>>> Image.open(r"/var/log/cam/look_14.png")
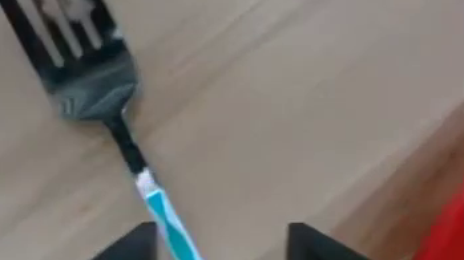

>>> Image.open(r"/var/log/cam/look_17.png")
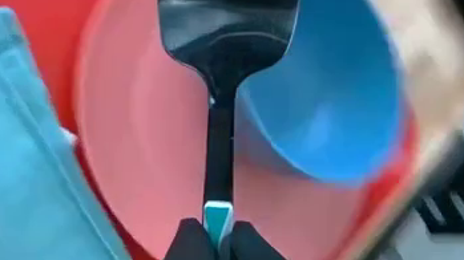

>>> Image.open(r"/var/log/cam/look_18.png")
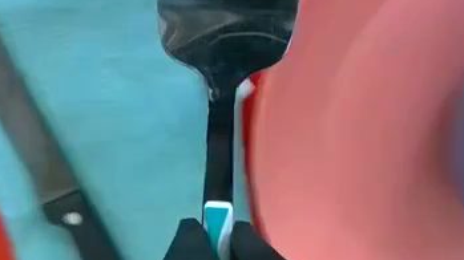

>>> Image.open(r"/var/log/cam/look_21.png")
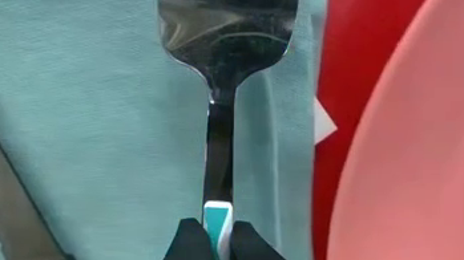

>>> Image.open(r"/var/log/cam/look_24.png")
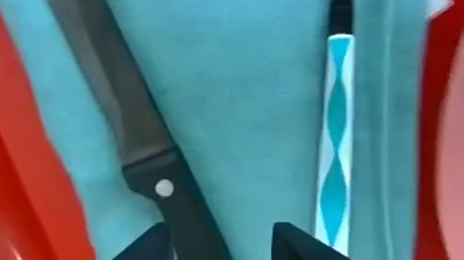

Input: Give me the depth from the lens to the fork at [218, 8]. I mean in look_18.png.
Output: 104 mm
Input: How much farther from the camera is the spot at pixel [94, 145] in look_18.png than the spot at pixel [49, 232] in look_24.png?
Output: 35 mm
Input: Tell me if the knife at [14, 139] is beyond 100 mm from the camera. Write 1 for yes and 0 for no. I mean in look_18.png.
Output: 1
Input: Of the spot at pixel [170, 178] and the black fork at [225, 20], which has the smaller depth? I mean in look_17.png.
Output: the black fork at [225, 20]
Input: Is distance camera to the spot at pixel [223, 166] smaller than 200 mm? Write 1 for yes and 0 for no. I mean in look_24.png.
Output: 1
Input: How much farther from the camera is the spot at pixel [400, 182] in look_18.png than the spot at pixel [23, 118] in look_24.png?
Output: 85 mm
